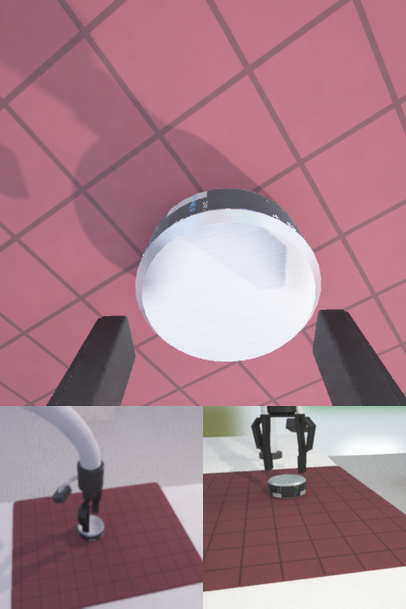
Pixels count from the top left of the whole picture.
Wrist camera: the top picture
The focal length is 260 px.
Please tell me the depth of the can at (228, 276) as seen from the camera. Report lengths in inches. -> 4.4 inches
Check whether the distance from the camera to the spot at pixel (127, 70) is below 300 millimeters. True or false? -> True
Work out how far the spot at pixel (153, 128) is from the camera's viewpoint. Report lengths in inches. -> 4.9 inches
